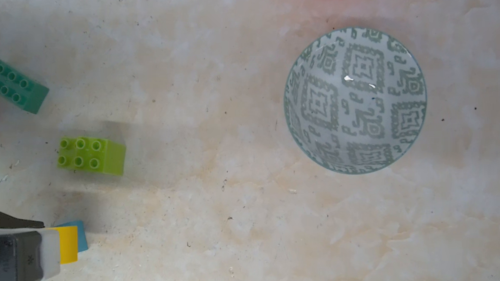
[INFO] the patterned bowl at (356,84) distance from viewpoint: 11in
[INFO] depth reading for the lime oblong brick at (89,154): 11in
[INFO] Distance (the patterned bowl at (356,84), the lime oblong brick at (89,154)): 10in
